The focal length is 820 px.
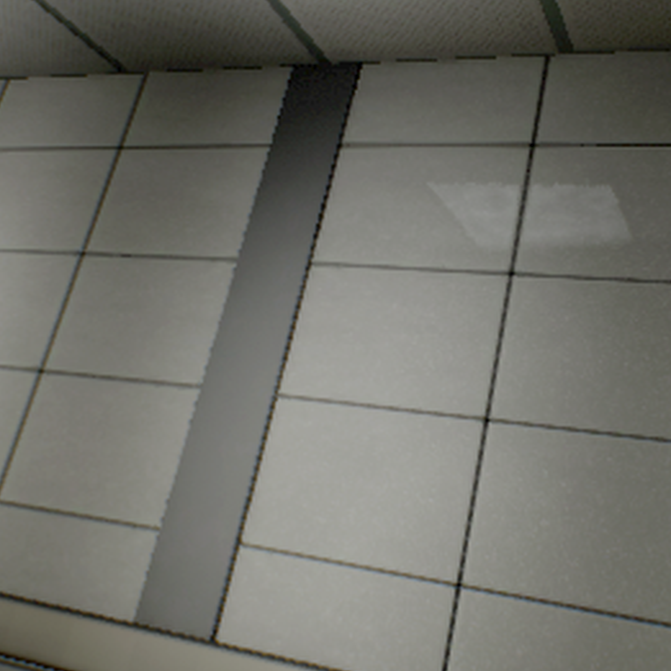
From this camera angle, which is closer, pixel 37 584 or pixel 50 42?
pixel 37 584

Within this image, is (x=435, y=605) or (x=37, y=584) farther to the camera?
(x=37, y=584)

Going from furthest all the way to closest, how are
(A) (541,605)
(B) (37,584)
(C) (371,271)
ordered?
(B) (37,584) > (C) (371,271) > (A) (541,605)

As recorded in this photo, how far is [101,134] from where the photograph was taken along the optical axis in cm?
378

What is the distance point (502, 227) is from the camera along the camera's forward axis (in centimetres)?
273

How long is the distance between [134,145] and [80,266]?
1.82ft

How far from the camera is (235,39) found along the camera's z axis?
3292mm

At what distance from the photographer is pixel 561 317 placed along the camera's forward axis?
2.53 metres

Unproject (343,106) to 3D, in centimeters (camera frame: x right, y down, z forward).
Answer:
(5, -89, 317)

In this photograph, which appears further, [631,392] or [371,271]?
[371,271]

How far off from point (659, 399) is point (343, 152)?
5.00ft

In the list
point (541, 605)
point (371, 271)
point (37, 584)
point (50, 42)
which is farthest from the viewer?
point (50, 42)

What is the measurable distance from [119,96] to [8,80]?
2.33ft

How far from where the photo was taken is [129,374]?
3283 mm

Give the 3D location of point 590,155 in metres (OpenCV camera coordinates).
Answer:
(0.87, -0.61, 2.65)

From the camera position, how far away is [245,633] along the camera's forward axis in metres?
2.74

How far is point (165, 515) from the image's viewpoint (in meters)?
2.98

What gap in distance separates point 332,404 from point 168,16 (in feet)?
5.39

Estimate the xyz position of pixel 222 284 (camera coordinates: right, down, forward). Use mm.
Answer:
(-390, -206, 3214)

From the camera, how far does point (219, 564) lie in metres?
2.82

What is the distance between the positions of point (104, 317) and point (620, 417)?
204 cm

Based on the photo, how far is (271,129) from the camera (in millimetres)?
3345

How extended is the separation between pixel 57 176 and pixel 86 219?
0.32m
